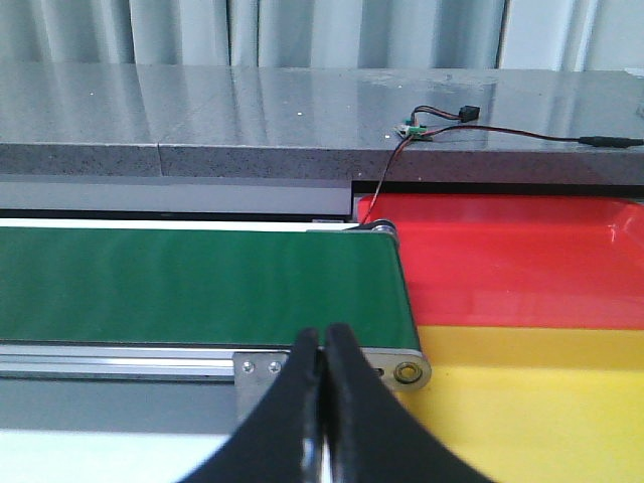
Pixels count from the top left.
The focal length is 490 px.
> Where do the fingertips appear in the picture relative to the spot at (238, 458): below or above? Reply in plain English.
In the picture, the fingertips are above the spot at (238, 458).
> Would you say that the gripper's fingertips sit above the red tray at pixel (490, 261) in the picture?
No.
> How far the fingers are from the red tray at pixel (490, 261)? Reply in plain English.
It's 43.6 cm.
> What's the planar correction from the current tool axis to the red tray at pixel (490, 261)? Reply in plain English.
You'd move 17.8 cm to the right and 14.0 cm down.
